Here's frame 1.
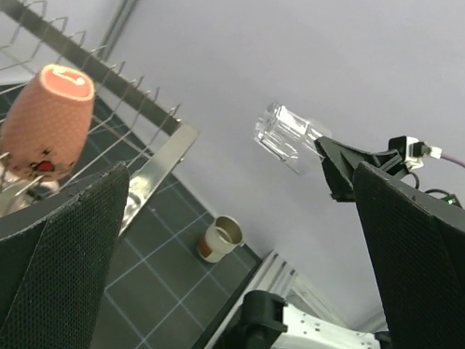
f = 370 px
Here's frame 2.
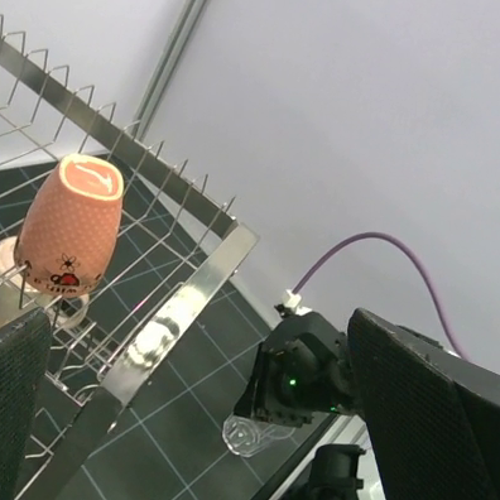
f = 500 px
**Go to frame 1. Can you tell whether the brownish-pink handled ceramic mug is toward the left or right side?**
Left

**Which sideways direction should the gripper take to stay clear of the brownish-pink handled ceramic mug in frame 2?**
Right

